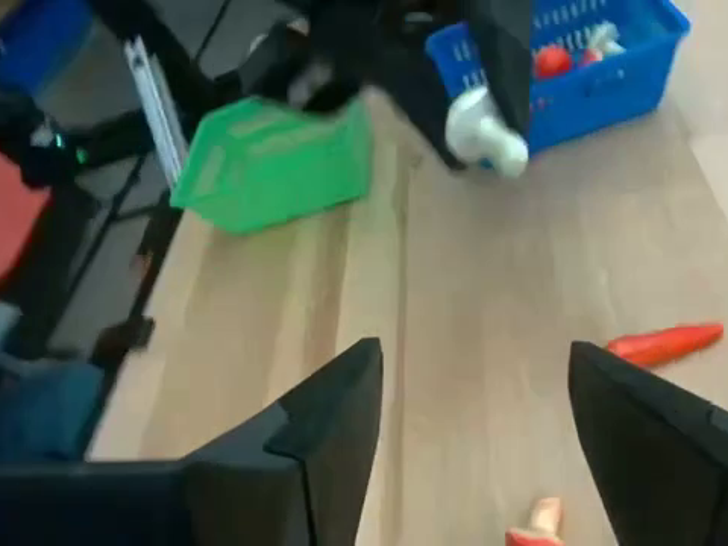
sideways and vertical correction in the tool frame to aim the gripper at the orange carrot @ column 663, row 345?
9.6 cm to the right / 5.4 cm down.

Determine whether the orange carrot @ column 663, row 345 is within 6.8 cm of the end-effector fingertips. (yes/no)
No.

